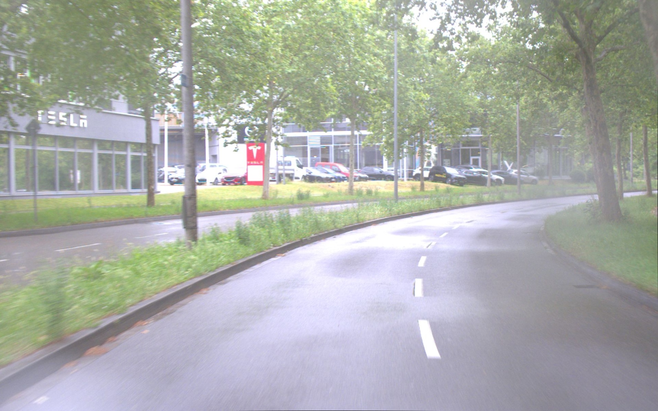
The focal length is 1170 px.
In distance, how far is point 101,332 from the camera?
417 inches

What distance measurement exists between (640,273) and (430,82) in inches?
2472

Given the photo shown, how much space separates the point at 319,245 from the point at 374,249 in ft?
5.15

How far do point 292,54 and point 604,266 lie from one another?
40603 mm

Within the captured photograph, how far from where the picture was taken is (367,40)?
2576 inches

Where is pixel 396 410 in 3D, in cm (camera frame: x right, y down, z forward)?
(46, 138, 781)

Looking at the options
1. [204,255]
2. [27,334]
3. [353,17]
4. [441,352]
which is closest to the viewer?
[27,334]

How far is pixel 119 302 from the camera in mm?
12132

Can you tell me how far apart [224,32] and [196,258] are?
34.5 metres

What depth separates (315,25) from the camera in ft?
200

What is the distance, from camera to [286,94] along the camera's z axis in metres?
60.5

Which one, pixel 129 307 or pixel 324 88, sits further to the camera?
pixel 324 88

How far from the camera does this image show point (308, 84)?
211 feet

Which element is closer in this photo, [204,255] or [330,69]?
[204,255]

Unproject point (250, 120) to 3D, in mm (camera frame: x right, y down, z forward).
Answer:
(-4322, -4532, 66073)

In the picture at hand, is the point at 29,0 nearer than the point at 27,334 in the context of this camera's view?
No

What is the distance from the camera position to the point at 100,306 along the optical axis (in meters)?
11.8

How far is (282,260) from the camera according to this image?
22.0 meters

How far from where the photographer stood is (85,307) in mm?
11290

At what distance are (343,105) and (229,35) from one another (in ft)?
89.2

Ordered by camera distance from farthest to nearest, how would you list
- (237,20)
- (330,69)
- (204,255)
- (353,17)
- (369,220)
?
(330,69) > (353,17) > (237,20) > (369,220) > (204,255)

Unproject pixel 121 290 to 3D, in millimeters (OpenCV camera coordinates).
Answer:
(-2228, 958, 12745)

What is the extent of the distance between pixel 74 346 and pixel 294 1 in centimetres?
5101
